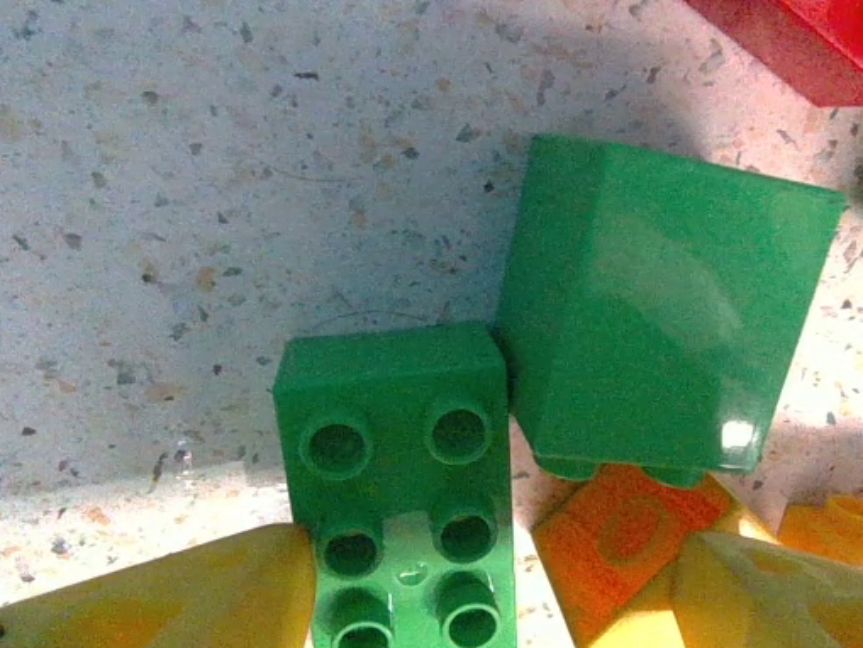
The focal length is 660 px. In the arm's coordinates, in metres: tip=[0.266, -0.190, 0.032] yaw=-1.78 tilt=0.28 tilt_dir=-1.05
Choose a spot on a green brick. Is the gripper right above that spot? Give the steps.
Green brick: at (394, 430)
Going straight down, the gripper lands at: (487, 547)
Gap right in the picture ~ -0.012 m
Gap up in the picture ~ 0.019 m
Picture right, in the arm's axes = (cos(yaw), sin(yaw)) = (cos(-1.78), sin(-1.78)) = (-0.208, -0.978)
Picture up, in the arm's axes = (-sin(yaw), cos(yaw)) = (0.978, -0.208)
Move = gap right * picture right + gap up * picture up = -0.012 * (-0.208, -0.978) + 0.019 * (0.978, -0.208) = (0.021, 0.008) m
Target = tip + move = (0.266, -0.190) + (0.021, 0.008) = (0.287, -0.182) m
Length of the move = sqrt(0.021**2 + 0.008**2) = 0.022 m
Lined up (within 0.02 m)? 0.022 >= 0.02, so no
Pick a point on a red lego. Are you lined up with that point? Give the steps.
Red lego: at (850, 2)
Going straight down, the gripper lands at: (487, 547)
Gap right in the picture ~ 0.049 m
Gap up in the picture ~ 0.075 m
Picture right, in the arm's axes = (cos(yaw), sin(yaw)) = (cos(-1.78), sin(-1.78)) = (-0.208, -0.978)
Picture up, in the arm's axes = (-sin(yaw), cos(yaw)) = (0.978, -0.208)
Move = gap right * picture right + gap up * picture up = 0.049 * (-0.208, -0.978) + 0.075 * (0.978, -0.208) = (0.063, -0.064) m
Target = tip + move = (0.266, -0.190) + (0.063, -0.064) = (0.329, -0.254) m
Length of the move = sqrt(0.063**2 + (-0.064)**2) = 0.090 m
Lined up (within 0.02 m)? 0.090 >= 0.02, so no
